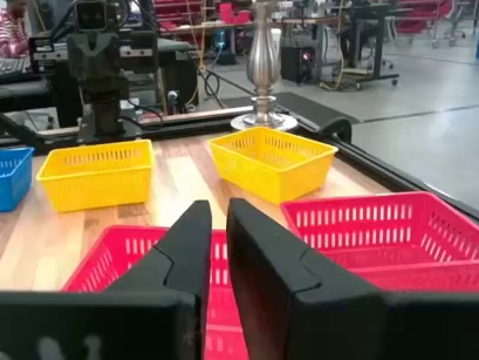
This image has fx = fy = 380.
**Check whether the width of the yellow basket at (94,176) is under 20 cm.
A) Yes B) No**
A) Yes

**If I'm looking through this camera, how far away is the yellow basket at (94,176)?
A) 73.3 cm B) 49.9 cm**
B) 49.9 cm

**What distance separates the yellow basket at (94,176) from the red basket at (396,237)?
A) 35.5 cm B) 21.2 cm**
A) 35.5 cm

